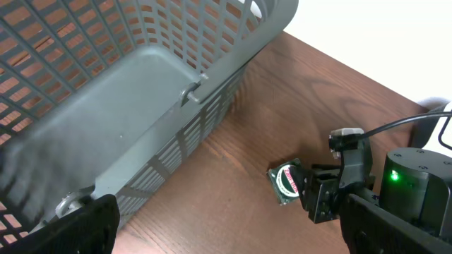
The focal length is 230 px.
Projected onto the approach axis, the distance from the fingertips to the green packet comes to 239 millimeters.
To line up with the green packet, the gripper must shift right.
